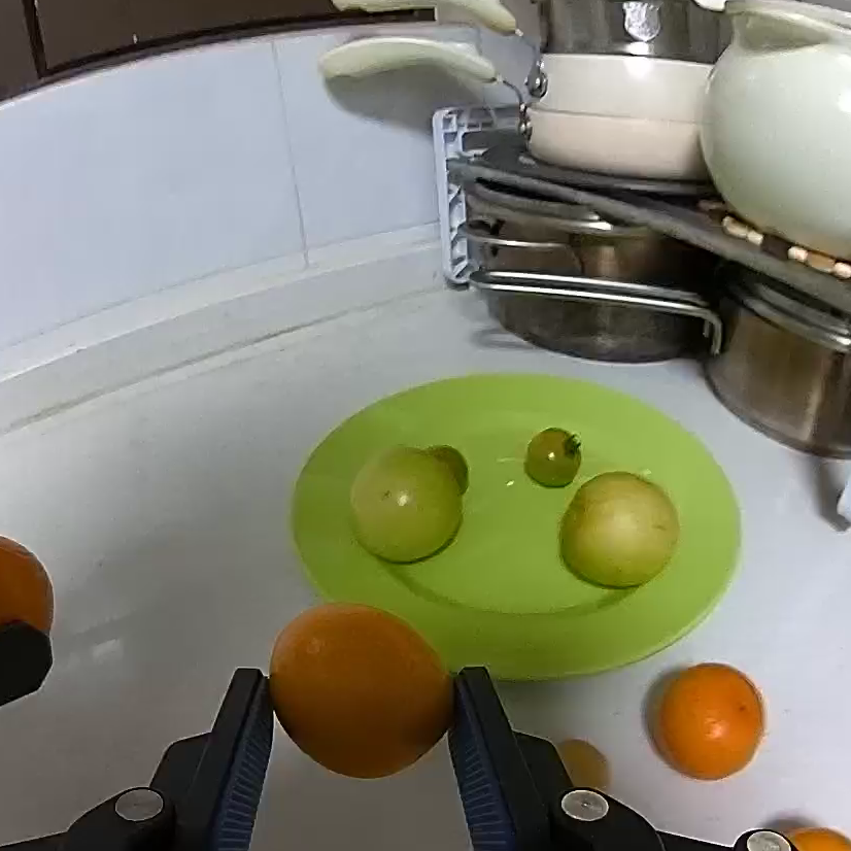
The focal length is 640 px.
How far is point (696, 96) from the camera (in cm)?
29.7
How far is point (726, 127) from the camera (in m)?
0.236
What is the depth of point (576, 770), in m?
0.184
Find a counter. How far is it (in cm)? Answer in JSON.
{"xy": [145, 528], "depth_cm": 33.9}
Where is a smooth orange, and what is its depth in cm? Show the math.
Position in the image: (359, 687)
Edges: (290, 622), (424, 755)
Size in the image = sqrt((424 - 290)**2 + (755 - 622)**2) = 189 px
Actual size ~ 3.5 cm
Depth = focal length * actual size / size in the image = 640 * 3.5 / 189 = 11.9 cm
